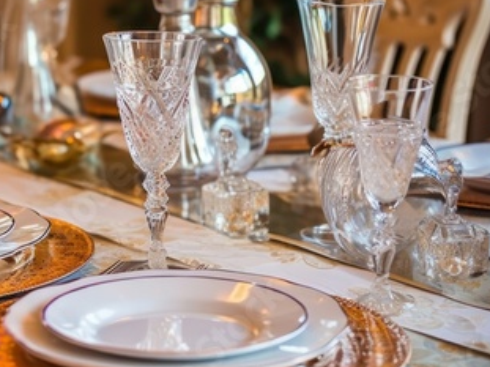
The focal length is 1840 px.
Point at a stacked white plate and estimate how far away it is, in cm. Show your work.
Position in the image: (180, 326)
Edges: (7, 323), (347, 326)
Size in pixels = √((347 - 7)² + (326 - 323)²) = 340 px
Real size ≈ 26.2 cm
Depth = focal length · real size / size in pixels = 1840 · 26.2 / 340 = 141.8 cm
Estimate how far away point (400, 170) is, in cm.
150.9
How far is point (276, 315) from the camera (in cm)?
141.8
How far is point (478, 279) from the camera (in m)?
1.628
